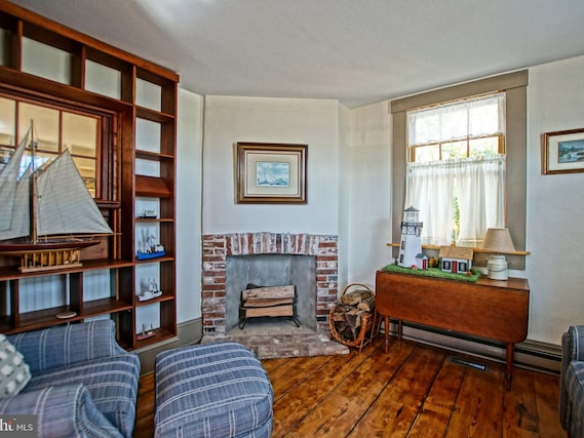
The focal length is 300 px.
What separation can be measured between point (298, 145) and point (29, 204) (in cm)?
201

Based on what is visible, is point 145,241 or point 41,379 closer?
point 41,379

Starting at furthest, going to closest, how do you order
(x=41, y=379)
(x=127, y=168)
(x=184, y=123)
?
(x=184, y=123) > (x=127, y=168) > (x=41, y=379)

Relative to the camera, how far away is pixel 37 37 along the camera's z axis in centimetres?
183

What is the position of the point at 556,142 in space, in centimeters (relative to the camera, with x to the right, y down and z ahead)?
(198, -57, 219)

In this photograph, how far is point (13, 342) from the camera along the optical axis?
1.46 metres

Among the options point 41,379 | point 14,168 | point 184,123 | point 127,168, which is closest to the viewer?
point 41,379

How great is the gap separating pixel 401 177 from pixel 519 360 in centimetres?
176

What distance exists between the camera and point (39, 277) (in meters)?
1.94

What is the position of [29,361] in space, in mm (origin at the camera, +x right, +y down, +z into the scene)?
(-1268, 689, 1443)

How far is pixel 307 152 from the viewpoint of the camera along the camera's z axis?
2825mm

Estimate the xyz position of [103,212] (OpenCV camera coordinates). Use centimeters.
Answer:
(-141, -5, 223)

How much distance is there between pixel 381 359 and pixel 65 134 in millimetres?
2889

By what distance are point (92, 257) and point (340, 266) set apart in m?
2.11

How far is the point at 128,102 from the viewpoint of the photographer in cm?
218

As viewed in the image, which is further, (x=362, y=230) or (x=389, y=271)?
(x=362, y=230)

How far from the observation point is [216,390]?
4.27 feet

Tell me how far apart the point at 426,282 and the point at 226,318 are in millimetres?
1800

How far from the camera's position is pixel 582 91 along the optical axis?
211 cm

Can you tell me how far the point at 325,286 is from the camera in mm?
2818

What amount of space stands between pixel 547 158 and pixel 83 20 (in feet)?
10.7

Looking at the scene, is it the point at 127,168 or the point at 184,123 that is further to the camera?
the point at 184,123

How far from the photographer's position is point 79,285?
1.95m
